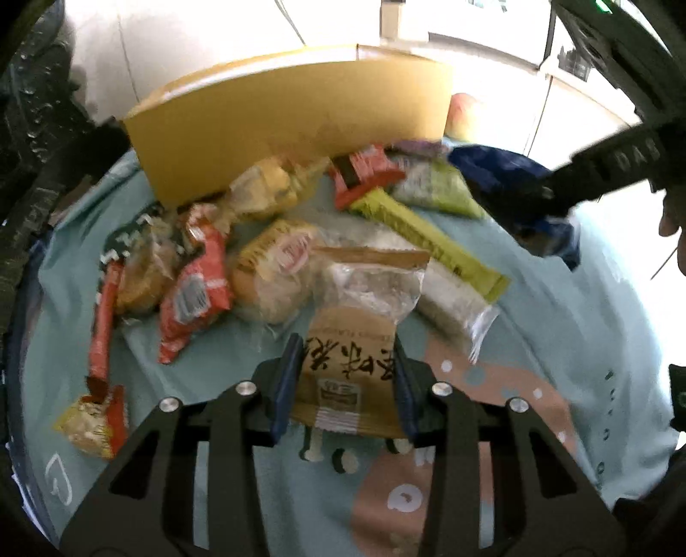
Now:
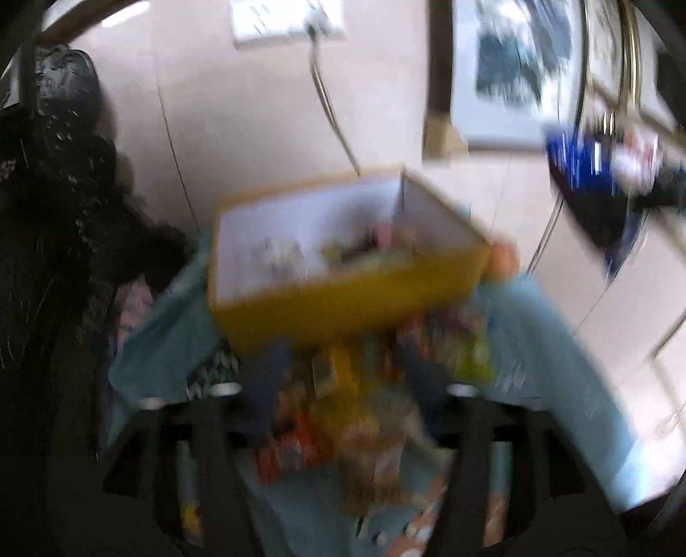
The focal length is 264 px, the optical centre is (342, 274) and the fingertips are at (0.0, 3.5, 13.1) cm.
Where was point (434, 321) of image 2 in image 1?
[399, 154]
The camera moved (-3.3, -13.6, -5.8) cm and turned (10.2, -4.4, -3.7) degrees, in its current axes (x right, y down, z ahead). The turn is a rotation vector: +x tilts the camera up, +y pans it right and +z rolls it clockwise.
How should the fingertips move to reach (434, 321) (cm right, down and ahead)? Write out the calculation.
In image 1: (399, 154)
Lens distortion: too large to triangulate
Depth ≈ 31.7 cm
Right of the camera ≈ 11.7 cm
Down from the camera ≈ 6.0 cm
Offset = (right, down, depth) - fingertips = (11.7, 6.0, 31.7) - (0.0, 3.5, 13.1) = (11.7, 2.5, 18.6) cm
Between the fingers? no
